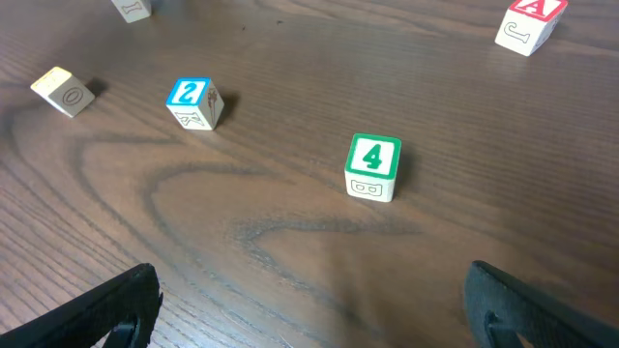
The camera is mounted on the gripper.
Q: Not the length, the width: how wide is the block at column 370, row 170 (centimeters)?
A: 2.9 centimeters
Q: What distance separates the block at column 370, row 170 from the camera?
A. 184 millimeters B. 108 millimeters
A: A.
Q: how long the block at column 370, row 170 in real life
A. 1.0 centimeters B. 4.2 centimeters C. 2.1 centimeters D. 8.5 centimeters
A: B.
